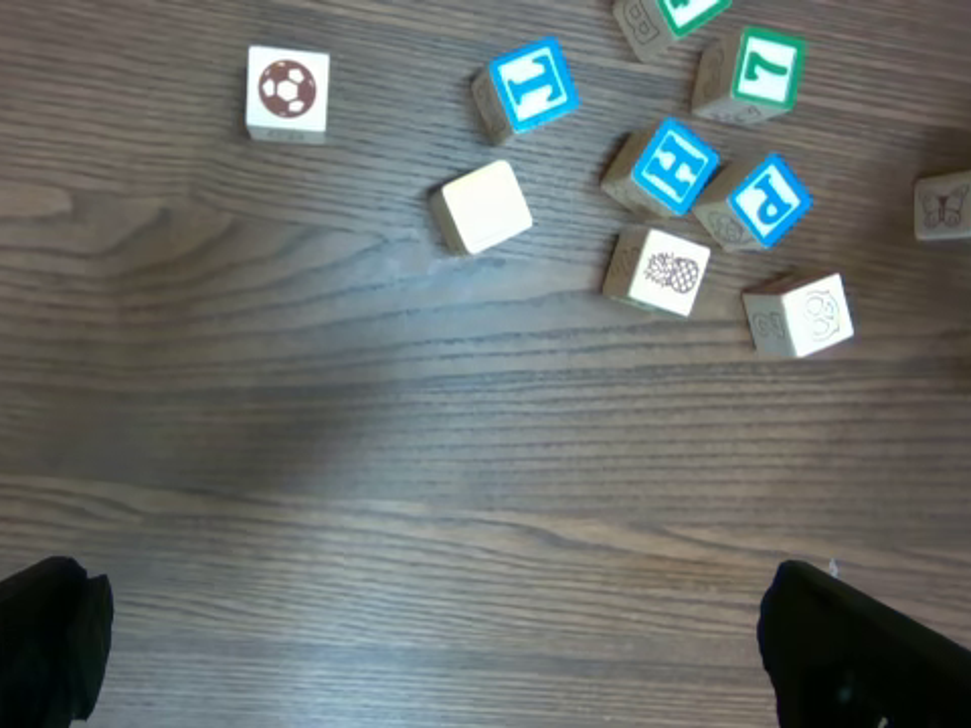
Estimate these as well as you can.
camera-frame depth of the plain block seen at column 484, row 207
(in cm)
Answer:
~26.4 cm
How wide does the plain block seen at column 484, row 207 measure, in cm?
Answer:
~3.8 cm
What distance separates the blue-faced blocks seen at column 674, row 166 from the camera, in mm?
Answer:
~274 mm
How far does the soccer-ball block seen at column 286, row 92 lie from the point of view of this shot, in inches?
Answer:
~9.8 in
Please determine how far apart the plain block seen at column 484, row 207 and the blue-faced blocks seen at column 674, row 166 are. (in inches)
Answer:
~3.3 in
